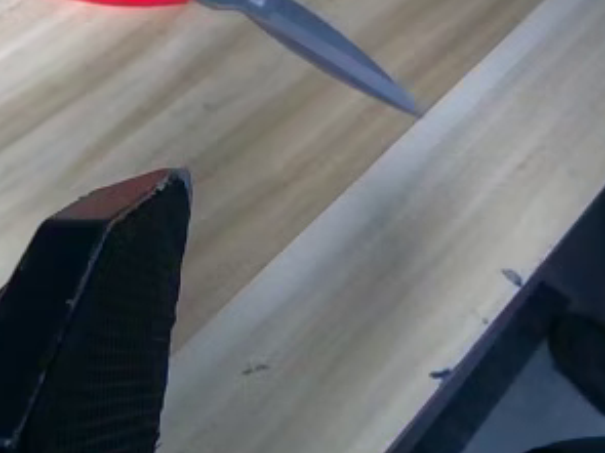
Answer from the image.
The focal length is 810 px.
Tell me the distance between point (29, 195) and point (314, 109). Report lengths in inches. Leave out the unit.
3.2

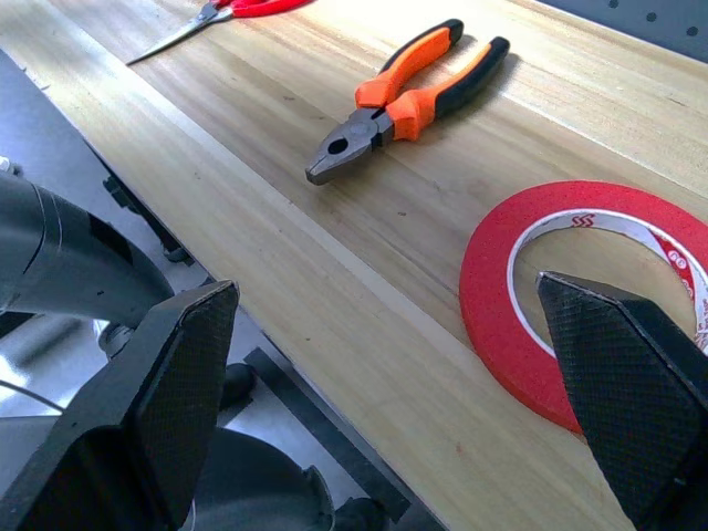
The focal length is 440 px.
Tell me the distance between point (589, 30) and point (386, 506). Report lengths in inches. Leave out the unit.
28.3

